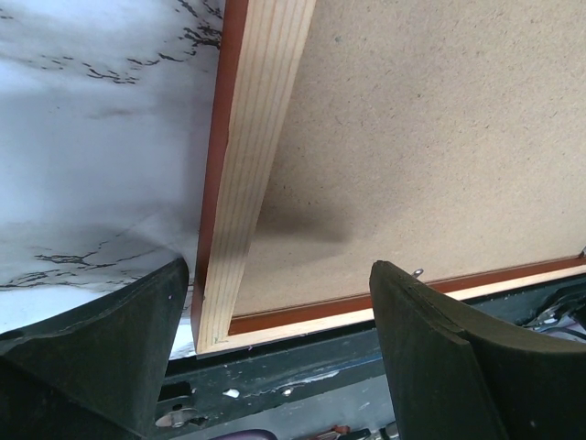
what is distance between the point at column 159, row 110 and the point at column 391, row 89
[a] 28.2 cm
[b] 3.8 cm
[c] 14.4 cm
[d] 7.4 cm
Answer: [d] 7.4 cm
distance camera the point at column 286, row 61
[a] 5.2 cm
[b] 8.9 cm
[c] 15.0 cm
[d] 25.4 cm
Answer: [b] 8.9 cm
Which is farther out, the point at column 395, row 217 or the point at column 128, row 145?
[a] the point at column 128, row 145
[b] the point at column 395, row 217
Answer: [b] the point at column 395, row 217
